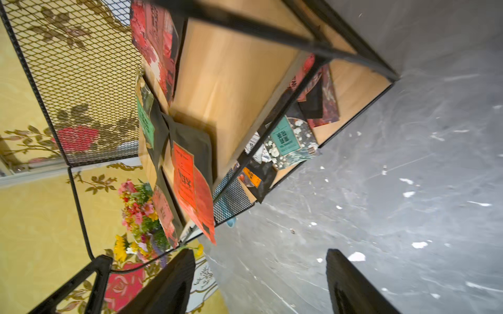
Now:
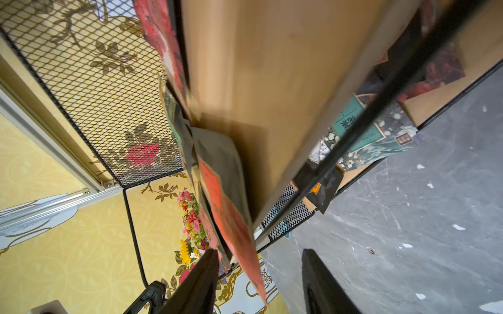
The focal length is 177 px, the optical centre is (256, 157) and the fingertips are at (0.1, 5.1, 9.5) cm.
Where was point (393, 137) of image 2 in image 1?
[305, 148]
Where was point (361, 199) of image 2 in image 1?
[288, 191]
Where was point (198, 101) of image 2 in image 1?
[178, 105]
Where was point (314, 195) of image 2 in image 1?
[255, 188]
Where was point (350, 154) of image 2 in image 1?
[281, 157]
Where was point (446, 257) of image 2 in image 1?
[332, 228]
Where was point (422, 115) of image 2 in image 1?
[321, 138]
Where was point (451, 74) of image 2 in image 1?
[334, 117]
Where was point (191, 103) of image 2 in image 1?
[173, 105]
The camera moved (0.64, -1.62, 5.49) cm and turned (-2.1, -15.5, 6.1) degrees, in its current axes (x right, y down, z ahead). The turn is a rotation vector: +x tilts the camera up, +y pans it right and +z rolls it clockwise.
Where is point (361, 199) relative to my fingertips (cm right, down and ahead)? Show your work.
In image 1: (288, 191)
Lens distortion: small
Without the rotation = (288, 191) rotated by (2.1, 15.5, -6.1) degrees = (344, 181)
Parallax in y = 181 - 199 = -18 px
Pixels from centre = 181 - 157 = 24 px
Depth = (focal length * move down - pixels from centre * move ahead) / parallax = (177 * (-1.62) - 24 * 5.49) / (-18) = (-286.74 - 131.76) / (-18) = -418.5 / (-18) = 23.2 cm
Right of the camera ≈ 13.6 cm
Down from the camera ≈ 5.1 cm
Offset = (right, down, depth) - fingertips = (13.6, 5.1, 23.2) - (0.1, 5.1, 9.5) = (13.5, 0.0, 13.7) cm
Would the fingertips close on that exact spot? no
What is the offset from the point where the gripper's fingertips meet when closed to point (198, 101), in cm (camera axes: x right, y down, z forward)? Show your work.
In image 1: (178, 105)
Lens distortion: small
Without the rotation = (178, 105) rotated by (2.1, 15.5, -6.1) degrees = (225, 108)
Parallax in x = 225 - 198 = 27 px
Pixels from centre = 225 - 256 = -31 px
Depth = (focal length * move right - pixels from centre * move ahead) / parallax = (177 * 0.64 - (-31) * 5.49) / 27 = (113.28 - (-170.19)) / 27 = 283.47 / 27 = 10.5 cm
Right of the camera ≈ -3.5 cm
Down from the camera ≈ -3.1 cm
Offset = (right, down, depth) - fingertips = (-3.5, -3.1, 10.5) - (0.1, 5.1, 9.5) = (-3.6, -8.2, 1.0) cm
Would the fingertips close on that exact spot? no
